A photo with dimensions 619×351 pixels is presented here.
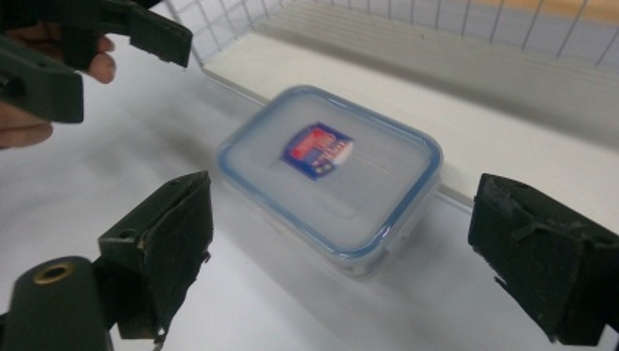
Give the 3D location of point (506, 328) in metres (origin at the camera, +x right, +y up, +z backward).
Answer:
(0.103, -0.080, -0.165)

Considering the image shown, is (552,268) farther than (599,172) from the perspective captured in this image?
No

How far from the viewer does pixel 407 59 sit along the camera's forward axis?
0.284 m

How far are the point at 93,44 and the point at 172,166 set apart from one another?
4.39 inches

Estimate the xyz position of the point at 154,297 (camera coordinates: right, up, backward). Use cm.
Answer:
(-3.2, -2.6, -6.7)

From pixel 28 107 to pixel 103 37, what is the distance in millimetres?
96

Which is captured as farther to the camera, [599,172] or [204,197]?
[599,172]

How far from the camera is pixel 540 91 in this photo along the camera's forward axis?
0.233 metres

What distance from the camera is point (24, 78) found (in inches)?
4.89

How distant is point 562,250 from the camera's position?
6.4cm

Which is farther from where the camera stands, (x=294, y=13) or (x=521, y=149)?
(x=294, y=13)

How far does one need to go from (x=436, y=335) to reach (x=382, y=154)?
3.99 inches

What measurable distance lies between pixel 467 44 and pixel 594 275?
27.0 centimetres

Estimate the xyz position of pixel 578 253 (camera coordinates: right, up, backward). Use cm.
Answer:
(5.2, -1.5, -6.1)

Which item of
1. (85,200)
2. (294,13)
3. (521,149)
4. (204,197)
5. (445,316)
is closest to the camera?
(204,197)

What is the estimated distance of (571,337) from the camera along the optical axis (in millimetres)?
66

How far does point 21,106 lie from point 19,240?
197 millimetres

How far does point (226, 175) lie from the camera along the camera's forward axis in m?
0.197

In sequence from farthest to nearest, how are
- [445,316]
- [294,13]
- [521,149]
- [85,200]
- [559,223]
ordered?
1. [294,13]
2. [85,200]
3. [521,149]
4. [445,316]
5. [559,223]

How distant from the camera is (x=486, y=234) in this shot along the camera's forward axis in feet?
0.283

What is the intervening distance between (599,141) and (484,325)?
140mm

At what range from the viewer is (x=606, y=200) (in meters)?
0.180

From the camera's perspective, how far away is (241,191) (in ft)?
0.629
